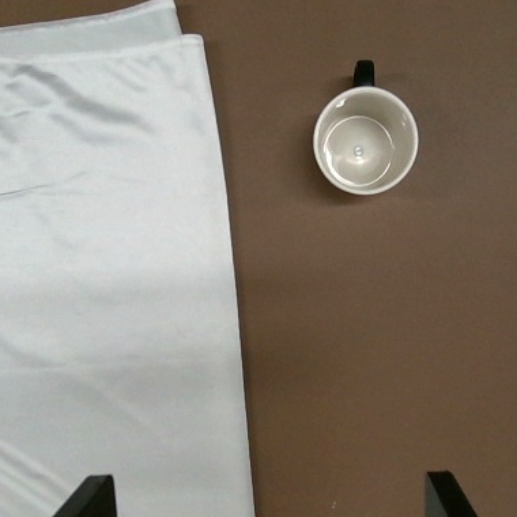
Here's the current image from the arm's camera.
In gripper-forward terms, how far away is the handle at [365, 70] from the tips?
14.0 in ahead.
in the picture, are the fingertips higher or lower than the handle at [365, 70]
In the picture, the fingertips appear lower than the handle at [365, 70].
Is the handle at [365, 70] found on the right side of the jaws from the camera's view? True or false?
true
